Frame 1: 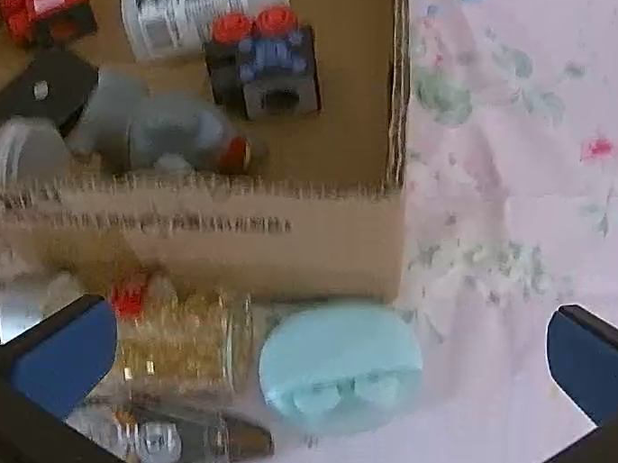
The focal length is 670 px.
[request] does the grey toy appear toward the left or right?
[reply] Left
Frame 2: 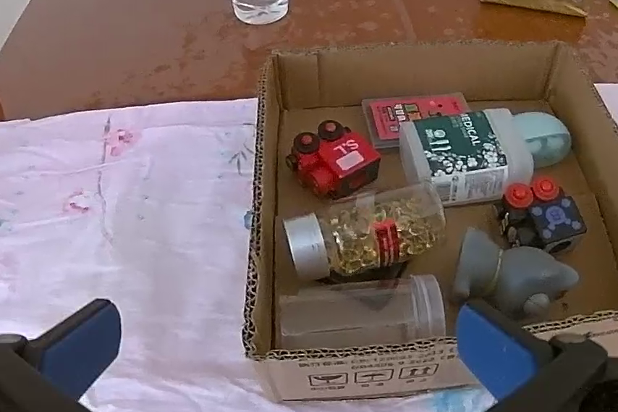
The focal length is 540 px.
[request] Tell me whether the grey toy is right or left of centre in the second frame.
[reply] Right
